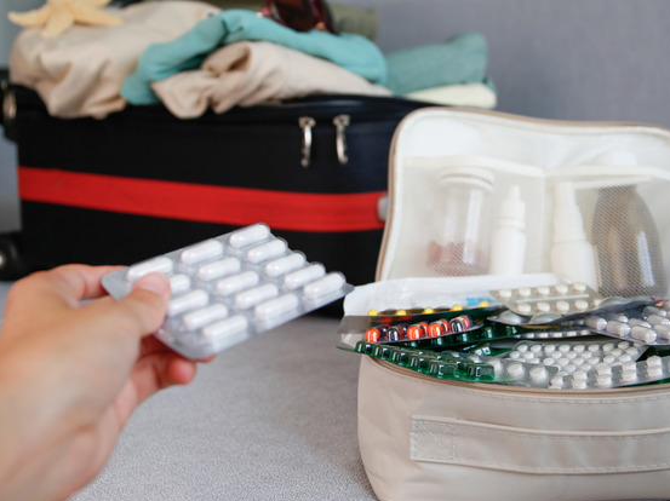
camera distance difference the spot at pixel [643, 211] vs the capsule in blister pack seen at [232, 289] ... 8.1in.
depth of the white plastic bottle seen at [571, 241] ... 26.4in.
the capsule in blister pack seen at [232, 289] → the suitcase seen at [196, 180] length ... 15.7in.
